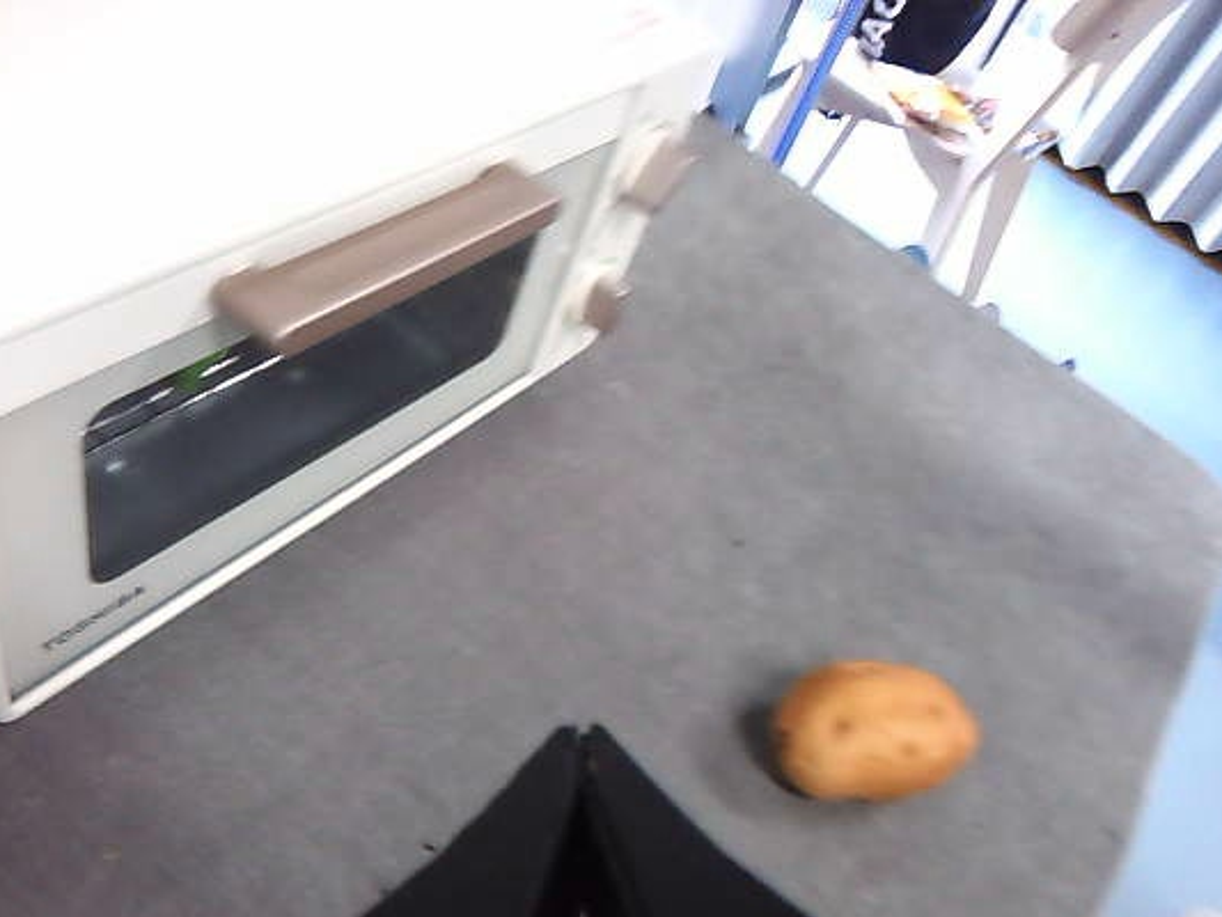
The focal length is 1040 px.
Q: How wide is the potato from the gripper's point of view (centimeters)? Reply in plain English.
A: Approximately 6.2 cm.
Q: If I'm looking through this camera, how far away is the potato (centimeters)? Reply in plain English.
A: Roughly 45.1 cm from the viewpoint.
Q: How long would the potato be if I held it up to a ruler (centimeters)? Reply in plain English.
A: It measures roughly 9.5 cm.
